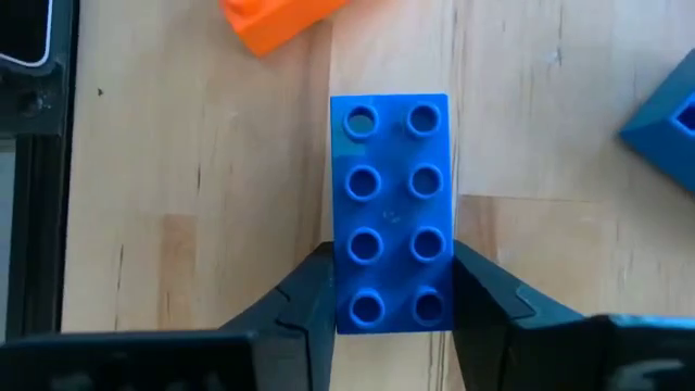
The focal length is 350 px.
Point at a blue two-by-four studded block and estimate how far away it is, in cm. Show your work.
Position in the image: (389, 128)
Edges: (389, 95), (396, 331)
Apparent span = sqrt((396 - 389)^2 + (331 - 95)^2) = 236 px
Real span ≈ 6.1 cm
Distance = focal length * real span / apparent span = 350 * 6.1 / 236 = 9.0 cm
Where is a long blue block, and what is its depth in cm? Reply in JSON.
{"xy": [657, 131], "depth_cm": 9.3}
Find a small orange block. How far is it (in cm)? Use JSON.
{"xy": [266, 21], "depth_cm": 10.4}
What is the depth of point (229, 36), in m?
0.119
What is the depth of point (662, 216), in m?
0.104
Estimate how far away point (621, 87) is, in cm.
10.6
